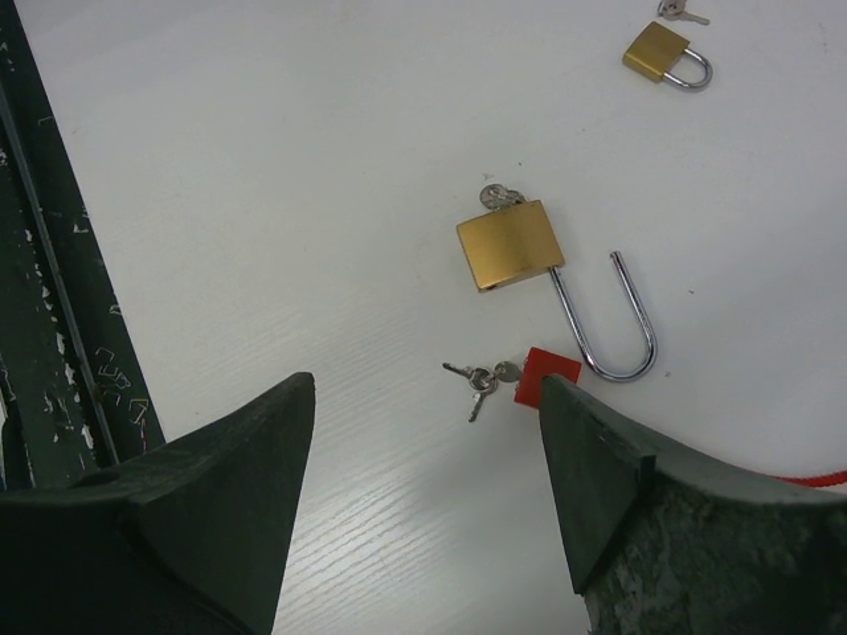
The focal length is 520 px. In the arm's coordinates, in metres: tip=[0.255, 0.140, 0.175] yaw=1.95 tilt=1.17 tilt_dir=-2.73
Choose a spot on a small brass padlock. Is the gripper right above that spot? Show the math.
Small brass padlock: pixel (657, 49)
Spot straight below the gripper: (452, 436)
Offset right in the picture ≈ 0.149 m
Offset up in the picture ≈ 0.260 m
Picture right, in the arm's axes = (cos(yaw), sin(yaw)) = (cos(1.95), sin(1.95)) = (-0.370, 0.929)
Picture up, in the arm's axes = (-sin(yaw), cos(yaw)) = (-0.929, -0.370)
Move = offset right * picture right + offset up * picture up = 0.149 * (-0.370, 0.929) + 0.260 * (-0.929, -0.370) = (-0.297, 0.042) m
Target = tip + move = (0.255, 0.140) + (-0.297, 0.042) = (-0.042, 0.182) m
Distance to move = sqrt((-0.297)^2 + 0.042^2) = 0.300 m
Lined up (within 0.02 m)? 0.300 >= 0.02, so no
